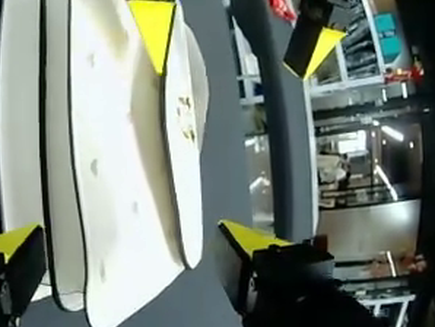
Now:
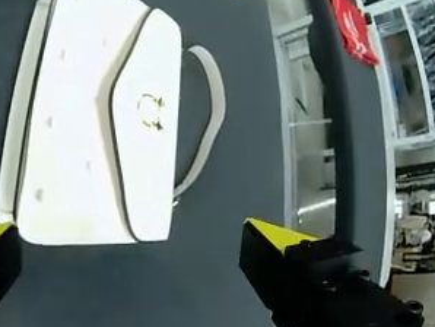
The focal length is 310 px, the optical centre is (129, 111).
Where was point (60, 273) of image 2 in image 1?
hidden
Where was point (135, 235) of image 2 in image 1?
[186, 263]
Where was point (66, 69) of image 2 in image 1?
[97, 79]
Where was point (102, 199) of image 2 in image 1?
[156, 240]
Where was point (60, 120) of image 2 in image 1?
[103, 158]
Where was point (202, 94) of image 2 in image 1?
hidden
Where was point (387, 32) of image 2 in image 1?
out of view
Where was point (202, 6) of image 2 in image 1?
out of view
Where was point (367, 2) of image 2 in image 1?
out of view
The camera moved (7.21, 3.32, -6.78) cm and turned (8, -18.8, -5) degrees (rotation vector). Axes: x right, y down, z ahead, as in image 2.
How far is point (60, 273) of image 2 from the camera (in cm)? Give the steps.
Match in image 1: hidden, so can't triangulate
Estimated depth ≈ 22.5 cm
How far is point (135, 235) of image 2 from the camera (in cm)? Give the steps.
Match in image 1: (186, 263)
Lens distortion: too large to triangulate
Estimated depth ≈ 20.5 cm
